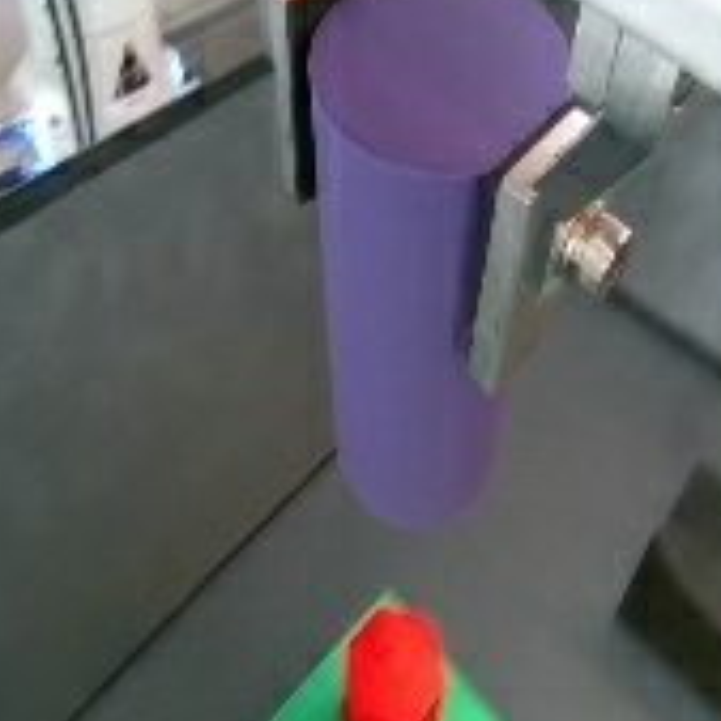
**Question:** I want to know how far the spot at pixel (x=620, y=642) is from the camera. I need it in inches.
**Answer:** 17.3 inches.

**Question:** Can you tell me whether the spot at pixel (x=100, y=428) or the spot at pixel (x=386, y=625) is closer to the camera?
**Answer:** The spot at pixel (x=386, y=625).

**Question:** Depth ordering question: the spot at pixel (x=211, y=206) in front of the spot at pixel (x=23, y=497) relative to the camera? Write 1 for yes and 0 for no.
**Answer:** 0

